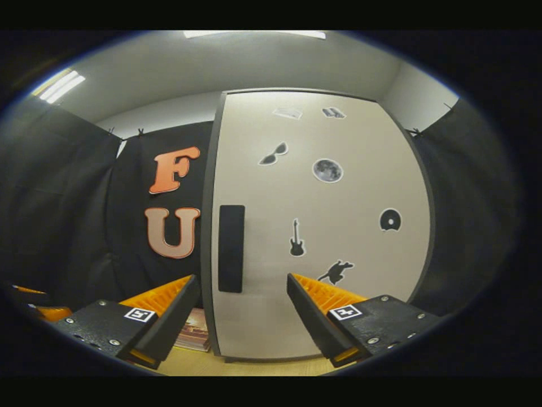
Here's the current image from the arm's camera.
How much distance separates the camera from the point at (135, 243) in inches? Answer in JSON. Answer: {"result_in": 31}
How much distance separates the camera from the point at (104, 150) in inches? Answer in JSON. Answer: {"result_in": 28}
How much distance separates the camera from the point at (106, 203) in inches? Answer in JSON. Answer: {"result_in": 27}
